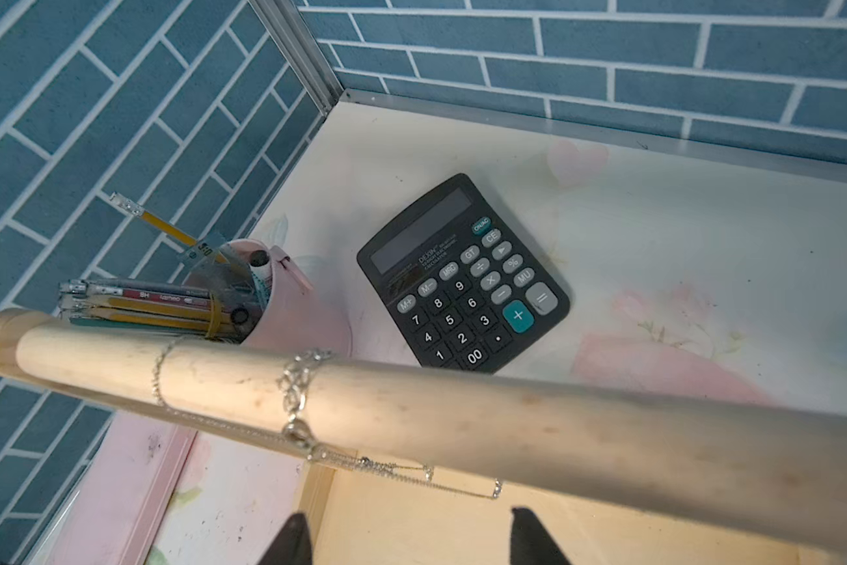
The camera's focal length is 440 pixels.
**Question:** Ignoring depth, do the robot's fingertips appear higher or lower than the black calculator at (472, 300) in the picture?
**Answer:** In the picture, the robot's fingertips appear lower than the black calculator at (472, 300).

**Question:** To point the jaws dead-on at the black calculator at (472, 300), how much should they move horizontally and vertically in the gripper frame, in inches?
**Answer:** It's 2.2 inches to the right and 3.2 inches down in the gripper's frame.

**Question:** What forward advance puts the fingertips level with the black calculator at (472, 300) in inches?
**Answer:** Something like 9.5 inches.

